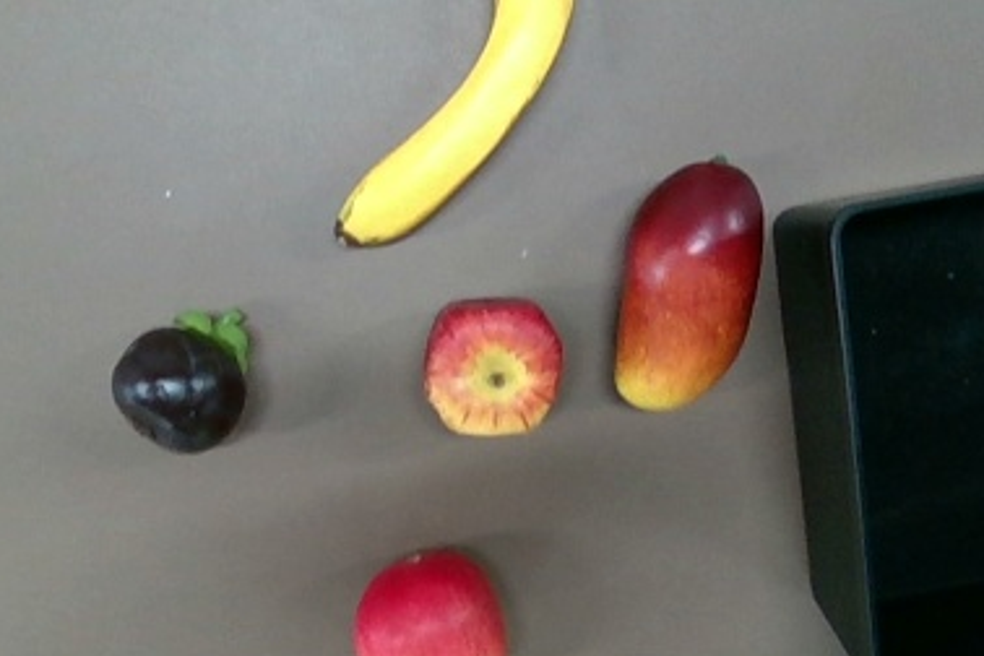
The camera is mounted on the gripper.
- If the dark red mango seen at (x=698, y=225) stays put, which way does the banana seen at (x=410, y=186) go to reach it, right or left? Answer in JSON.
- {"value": "right"}
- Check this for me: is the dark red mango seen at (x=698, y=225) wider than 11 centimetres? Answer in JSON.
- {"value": false}
